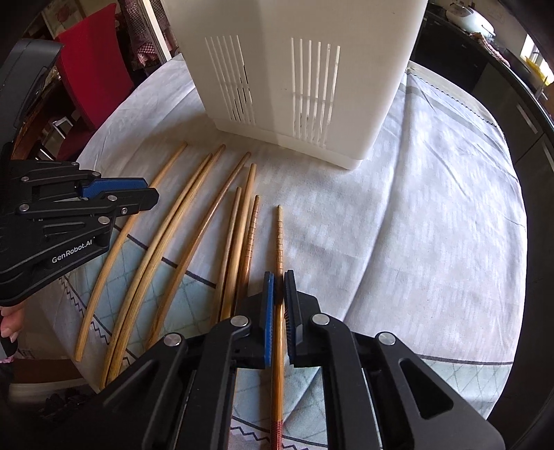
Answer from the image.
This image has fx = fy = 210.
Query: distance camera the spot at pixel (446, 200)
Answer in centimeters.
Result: Around 13.8 centimeters.
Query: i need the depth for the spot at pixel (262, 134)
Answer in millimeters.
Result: Around 156 millimeters.
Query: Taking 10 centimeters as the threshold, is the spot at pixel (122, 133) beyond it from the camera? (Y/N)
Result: Y.
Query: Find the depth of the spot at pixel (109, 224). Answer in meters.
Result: Around 0.088 meters.
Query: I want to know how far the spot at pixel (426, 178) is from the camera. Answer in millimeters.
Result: Around 145 millimeters.
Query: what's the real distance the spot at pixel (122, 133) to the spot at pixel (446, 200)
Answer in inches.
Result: Around 14.0 inches.
